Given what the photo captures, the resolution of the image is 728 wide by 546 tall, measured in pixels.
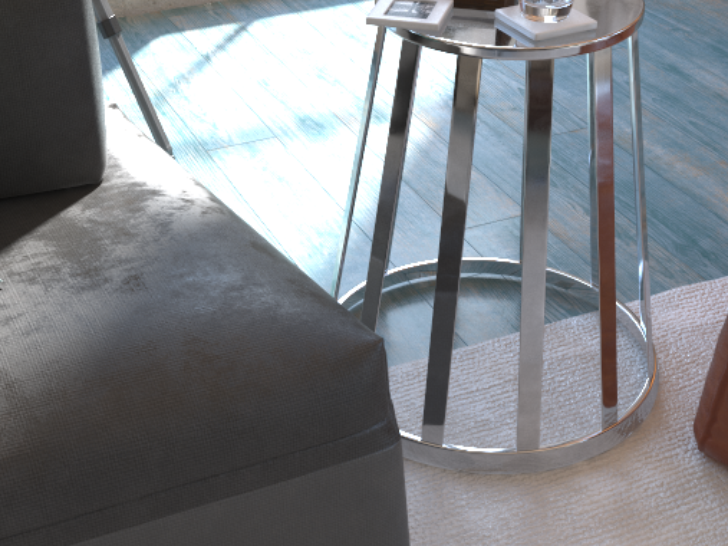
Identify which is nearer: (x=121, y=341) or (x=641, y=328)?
(x=121, y=341)

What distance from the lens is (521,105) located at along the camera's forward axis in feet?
9.48

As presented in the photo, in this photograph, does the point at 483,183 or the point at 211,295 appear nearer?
the point at 211,295

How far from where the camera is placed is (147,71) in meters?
3.06

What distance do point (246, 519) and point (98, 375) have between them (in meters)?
0.24

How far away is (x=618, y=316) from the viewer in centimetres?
215

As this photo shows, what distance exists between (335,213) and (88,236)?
2.91 feet

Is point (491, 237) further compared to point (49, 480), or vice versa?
point (491, 237)

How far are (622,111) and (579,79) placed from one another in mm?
188

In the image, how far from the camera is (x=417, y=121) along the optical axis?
9.25 feet

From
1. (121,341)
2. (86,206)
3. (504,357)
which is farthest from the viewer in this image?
(504,357)

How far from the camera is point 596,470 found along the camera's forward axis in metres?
1.83

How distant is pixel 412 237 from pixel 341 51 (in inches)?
36.1

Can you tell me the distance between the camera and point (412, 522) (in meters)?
1.73

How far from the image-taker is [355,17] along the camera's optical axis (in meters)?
3.35

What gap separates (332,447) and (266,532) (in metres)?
0.13

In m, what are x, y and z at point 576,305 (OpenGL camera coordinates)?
(0.36, -0.06, -2.20)

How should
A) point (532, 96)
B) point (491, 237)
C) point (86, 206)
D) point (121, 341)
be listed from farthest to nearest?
point (491, 237), point (86, 206), point (532, 96), point (121, 341)

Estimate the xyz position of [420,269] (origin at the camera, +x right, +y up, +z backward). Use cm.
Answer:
(10, 1, -224)

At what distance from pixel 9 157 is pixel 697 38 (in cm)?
205

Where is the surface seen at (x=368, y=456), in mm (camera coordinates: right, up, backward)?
(5, -218, -1513)

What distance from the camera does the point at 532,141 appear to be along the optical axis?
163cm

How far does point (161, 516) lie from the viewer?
1.42 meters
